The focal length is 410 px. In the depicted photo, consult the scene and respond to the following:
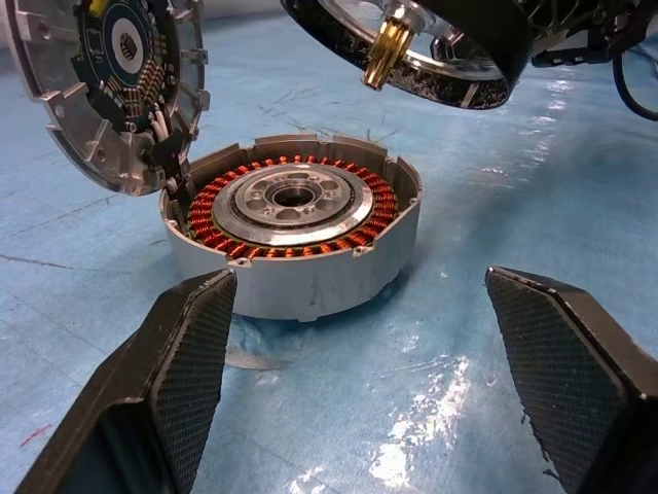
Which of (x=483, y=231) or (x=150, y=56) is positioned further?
(x=483, y=231)

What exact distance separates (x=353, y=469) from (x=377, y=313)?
0.171 feet

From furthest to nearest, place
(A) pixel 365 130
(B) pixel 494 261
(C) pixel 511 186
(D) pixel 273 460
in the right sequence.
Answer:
1. (A) pixel 365 130
2. (C) pixel 511 186
3. (B) pixel 494 261
4. (D) pixel 273 460

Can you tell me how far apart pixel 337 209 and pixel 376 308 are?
37 mm

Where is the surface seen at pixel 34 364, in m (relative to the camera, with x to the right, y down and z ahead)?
(-0.087, 0.034, 0.117)

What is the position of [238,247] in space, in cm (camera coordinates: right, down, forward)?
(-2.9, 0.0, 12.6)

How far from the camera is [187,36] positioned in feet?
0.473

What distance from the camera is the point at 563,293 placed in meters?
0.078

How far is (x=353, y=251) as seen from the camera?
0.376 ft

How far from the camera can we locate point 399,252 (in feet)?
0.432

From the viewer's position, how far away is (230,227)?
13.4 cm

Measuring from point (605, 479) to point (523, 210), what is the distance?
14.7 centimetres

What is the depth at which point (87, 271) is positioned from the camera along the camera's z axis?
150 millimetres

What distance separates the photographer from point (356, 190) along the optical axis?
152 millimetres

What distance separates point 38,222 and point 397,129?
8.26 inches

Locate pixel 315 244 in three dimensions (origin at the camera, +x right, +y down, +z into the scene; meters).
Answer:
(-0.005, -0.001, 0.128)

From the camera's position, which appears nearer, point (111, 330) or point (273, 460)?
point (273, 460)

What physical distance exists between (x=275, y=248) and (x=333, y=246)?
0.72 inches

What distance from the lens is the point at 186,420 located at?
0.229 ft

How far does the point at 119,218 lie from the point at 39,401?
0.092 m

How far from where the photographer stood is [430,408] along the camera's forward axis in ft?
0.358

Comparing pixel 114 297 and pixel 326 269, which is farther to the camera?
pixel 114 297

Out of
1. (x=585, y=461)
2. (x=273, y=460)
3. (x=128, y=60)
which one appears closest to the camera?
(x=585, y=461)
